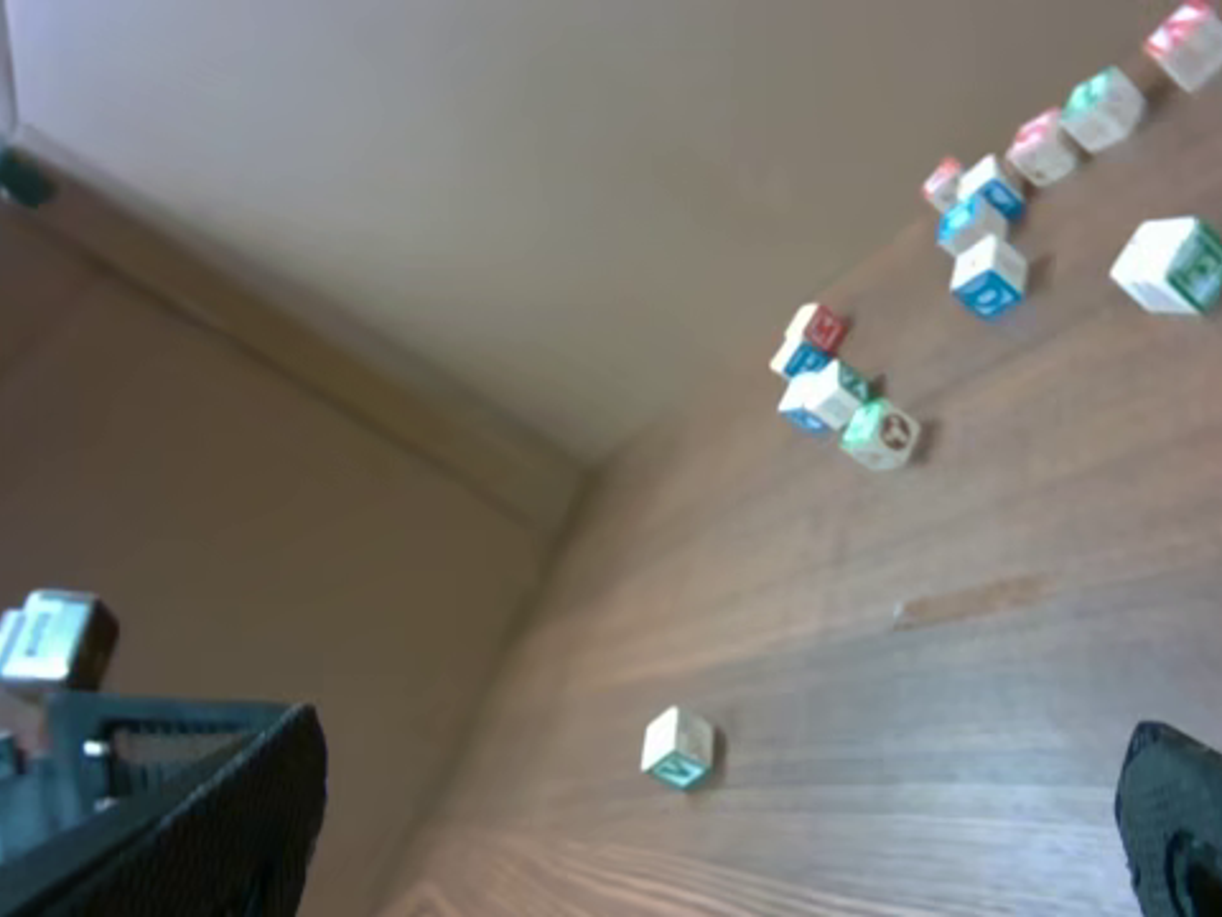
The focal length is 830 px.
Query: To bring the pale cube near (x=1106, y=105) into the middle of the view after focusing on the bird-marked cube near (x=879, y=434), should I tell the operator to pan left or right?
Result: Right
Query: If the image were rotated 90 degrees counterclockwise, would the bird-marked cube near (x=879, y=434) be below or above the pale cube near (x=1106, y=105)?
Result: Below
